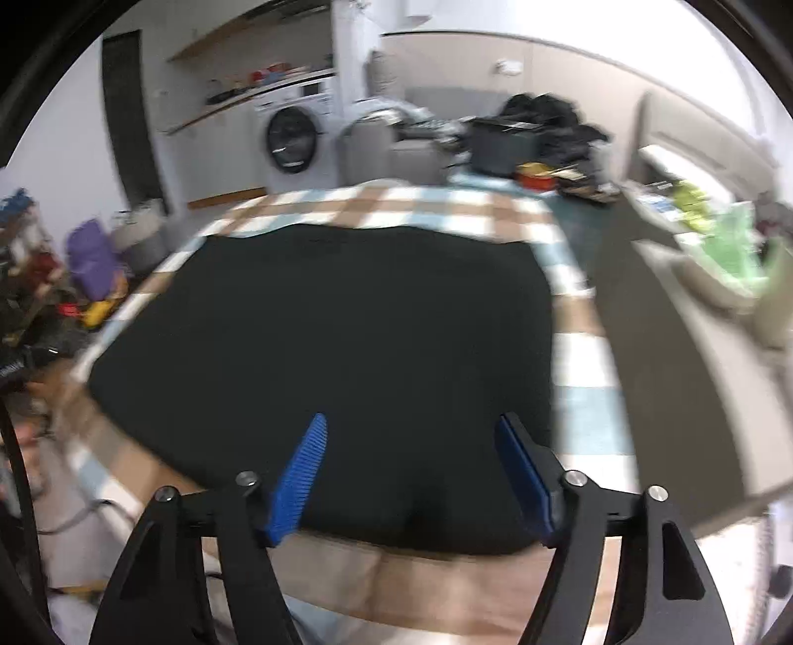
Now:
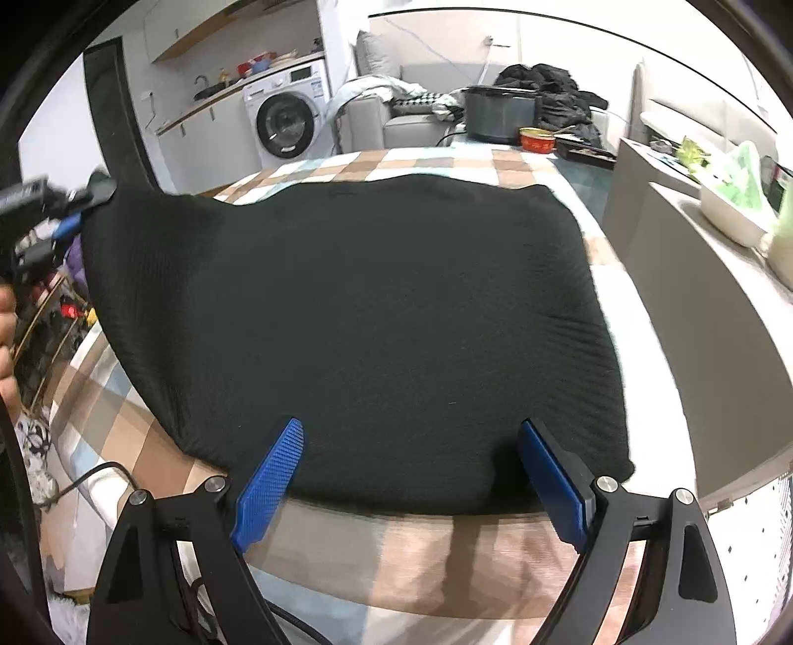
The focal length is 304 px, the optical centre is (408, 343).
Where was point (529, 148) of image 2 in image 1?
[526, 185]
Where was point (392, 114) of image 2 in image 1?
[398, 137]
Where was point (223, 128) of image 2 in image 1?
[230, 135]
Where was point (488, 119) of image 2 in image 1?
[490, 153]
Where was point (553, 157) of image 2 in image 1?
[550, 194]
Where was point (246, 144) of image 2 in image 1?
[251, 154]
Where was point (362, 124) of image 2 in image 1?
[366, 147]
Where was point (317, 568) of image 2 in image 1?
[313, 585]
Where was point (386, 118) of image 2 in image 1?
[391, 142]
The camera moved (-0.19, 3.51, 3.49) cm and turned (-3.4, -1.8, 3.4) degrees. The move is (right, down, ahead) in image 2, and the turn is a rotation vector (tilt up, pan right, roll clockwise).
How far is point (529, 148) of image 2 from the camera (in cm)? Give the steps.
Match in image 1: (526, 185)
Lens distortion: too large to triangulate
Estimated depth ≈ 81.8 cm
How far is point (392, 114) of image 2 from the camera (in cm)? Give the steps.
Match in image 1: (398, 137)
Lens distortion: too large to triangulate
Estimated depth ≈ 154.2 cm
